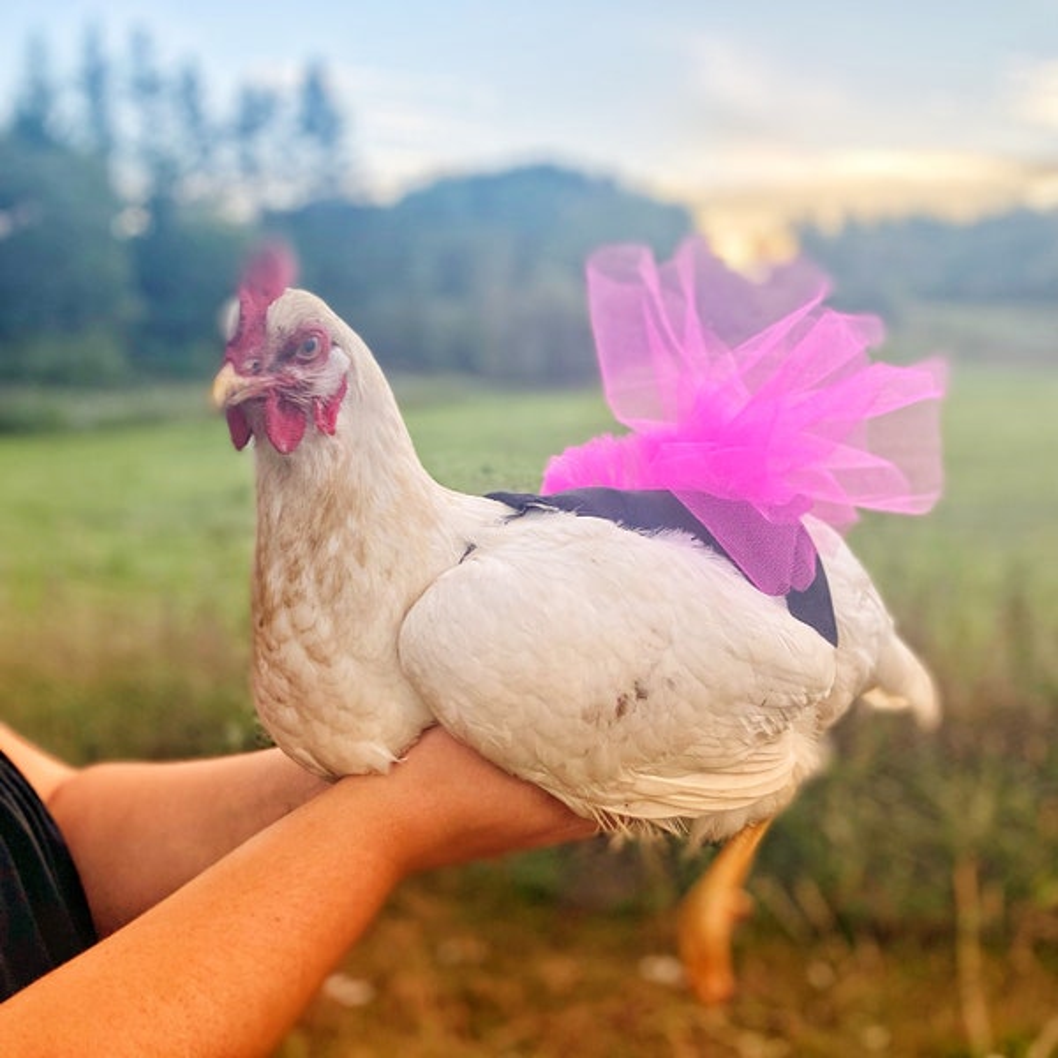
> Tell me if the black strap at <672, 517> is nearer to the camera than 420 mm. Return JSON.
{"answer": false}
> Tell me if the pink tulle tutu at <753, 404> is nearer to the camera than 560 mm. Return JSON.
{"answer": false}
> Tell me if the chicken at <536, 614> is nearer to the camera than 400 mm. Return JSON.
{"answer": false}
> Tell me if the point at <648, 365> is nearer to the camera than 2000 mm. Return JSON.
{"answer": true}
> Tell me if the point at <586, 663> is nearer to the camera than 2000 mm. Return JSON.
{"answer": true}
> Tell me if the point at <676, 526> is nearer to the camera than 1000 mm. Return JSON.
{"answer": true}
